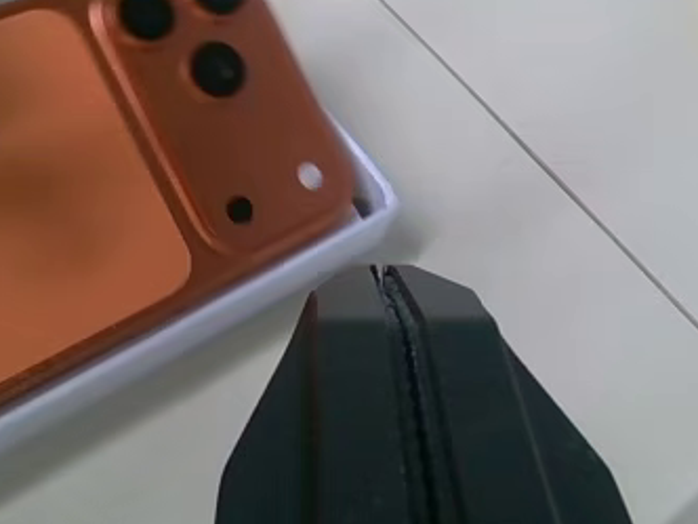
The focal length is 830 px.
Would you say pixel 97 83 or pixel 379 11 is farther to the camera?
pixel 379 11

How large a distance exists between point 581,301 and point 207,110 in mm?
133

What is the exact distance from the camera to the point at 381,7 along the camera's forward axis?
30.0 centimetres

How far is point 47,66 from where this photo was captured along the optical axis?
0.581 ft

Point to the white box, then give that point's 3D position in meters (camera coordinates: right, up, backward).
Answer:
(83, 384), at (-0.057, -0.026, -0.175)

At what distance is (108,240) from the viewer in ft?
0.577

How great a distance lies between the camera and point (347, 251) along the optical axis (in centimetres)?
22.0

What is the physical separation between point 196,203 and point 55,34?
0.049m

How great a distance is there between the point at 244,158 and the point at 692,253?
6.47 inches

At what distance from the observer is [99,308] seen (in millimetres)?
173

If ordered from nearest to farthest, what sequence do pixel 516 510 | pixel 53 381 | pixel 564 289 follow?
pixel 516 510
pixel 53 381
pixel 564 289

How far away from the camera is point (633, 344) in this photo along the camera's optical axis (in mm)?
256

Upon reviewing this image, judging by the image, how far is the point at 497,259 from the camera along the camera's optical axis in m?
0.258

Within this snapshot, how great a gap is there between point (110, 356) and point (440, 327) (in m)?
0.116

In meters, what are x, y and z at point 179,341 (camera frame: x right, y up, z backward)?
(-0.039, -0.018, -0.190)

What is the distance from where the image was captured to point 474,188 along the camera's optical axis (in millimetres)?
270

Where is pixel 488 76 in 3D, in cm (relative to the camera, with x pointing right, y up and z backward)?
(5.0, 6.6, -29.7)

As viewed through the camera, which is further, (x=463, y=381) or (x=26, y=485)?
(x=26, y=485)
